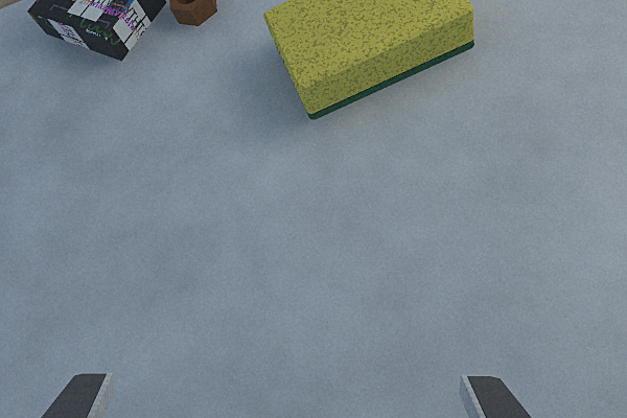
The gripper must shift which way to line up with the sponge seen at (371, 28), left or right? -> Right.
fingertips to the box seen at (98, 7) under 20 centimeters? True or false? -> False.
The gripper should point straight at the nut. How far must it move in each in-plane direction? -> 6.6 centimeters to the left, 5.2 centimeters up.
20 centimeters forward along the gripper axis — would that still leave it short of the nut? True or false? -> True.
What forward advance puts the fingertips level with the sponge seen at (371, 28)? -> 29.8 centimeters.
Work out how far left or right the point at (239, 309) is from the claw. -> 2.5 centimeters to the left.
